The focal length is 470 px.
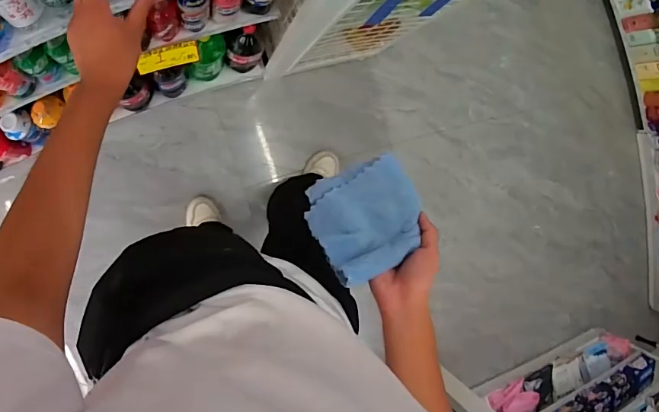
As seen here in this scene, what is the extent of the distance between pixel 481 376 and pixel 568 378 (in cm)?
43.9

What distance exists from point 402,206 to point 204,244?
0.823 ft

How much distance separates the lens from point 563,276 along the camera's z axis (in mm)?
1838

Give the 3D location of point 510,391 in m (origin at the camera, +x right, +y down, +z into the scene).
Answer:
(0.748, 0.696, 1.672)

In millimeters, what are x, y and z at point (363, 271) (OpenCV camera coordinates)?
(40, 77, 554)

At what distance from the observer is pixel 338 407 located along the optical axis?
30.1 centimetres

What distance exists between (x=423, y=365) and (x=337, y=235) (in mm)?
189

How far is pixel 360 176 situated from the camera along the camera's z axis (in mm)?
596

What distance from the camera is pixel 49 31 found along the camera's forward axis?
1.896 ft

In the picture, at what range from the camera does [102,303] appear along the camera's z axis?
17.46 inches

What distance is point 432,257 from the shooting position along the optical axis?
564 millimetres

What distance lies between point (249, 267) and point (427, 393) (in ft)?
0.812

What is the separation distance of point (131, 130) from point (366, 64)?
2.554 feet

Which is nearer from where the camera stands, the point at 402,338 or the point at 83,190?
the point at 83,190

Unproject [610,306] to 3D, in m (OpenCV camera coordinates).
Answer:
(1.413, 0.413, 1.984)

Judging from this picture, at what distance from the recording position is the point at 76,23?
409mm

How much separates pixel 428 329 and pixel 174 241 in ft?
1.016

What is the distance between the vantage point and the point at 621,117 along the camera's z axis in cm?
188.5

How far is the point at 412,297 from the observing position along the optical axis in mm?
536
